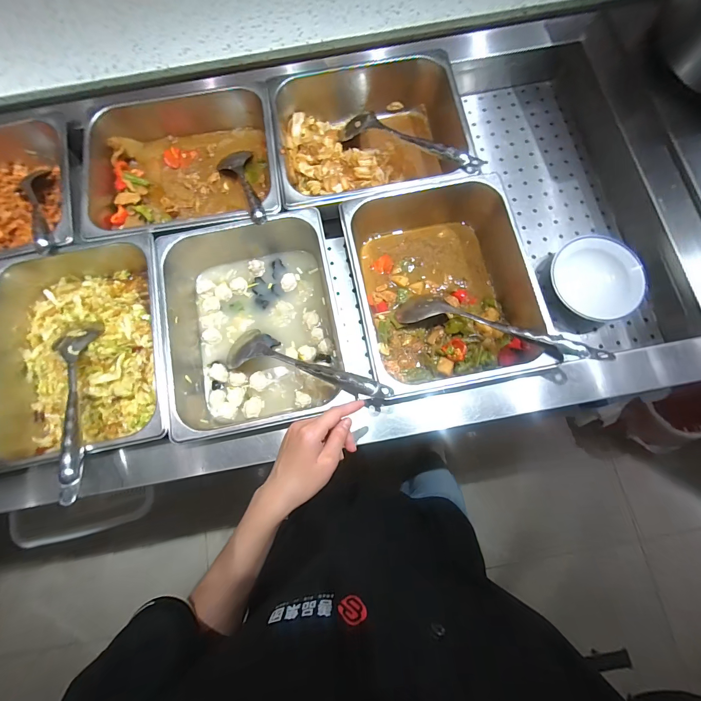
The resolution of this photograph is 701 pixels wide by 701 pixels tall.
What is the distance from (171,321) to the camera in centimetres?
50.4

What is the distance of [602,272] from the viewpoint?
22.60 inches

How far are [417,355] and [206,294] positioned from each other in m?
0.376

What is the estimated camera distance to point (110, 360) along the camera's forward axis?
54.7 centimetres

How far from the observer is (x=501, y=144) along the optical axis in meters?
0.653

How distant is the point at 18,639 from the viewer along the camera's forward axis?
4.241 ft

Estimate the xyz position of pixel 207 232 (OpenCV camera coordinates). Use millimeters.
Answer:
(-217, -180, 511)

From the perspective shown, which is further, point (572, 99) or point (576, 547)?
point (576, 547)

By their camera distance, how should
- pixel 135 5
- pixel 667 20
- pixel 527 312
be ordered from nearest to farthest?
pixel 527 312 → pixel 667 20 → pixel 135 5

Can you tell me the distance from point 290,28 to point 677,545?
6.224ft

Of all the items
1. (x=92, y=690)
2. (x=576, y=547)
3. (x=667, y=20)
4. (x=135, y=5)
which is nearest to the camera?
(x=92, y=690)

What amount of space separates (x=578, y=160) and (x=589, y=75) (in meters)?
0.142

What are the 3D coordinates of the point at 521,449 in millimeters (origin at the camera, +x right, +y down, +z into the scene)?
(672, 388, 1318)

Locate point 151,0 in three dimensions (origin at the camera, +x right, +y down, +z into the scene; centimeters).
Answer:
(-37.2, -65.6, 63.0)

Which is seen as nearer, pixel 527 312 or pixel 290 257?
pixel 527 312

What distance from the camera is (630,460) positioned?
1.285 metres

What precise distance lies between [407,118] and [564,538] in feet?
4.851

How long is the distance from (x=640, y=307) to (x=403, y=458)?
2.300 ft

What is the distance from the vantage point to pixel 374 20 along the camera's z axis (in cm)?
60.0

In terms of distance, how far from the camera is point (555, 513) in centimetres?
128.2

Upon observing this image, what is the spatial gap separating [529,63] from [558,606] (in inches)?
63.48

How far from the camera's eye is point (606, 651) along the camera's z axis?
3.768 ft
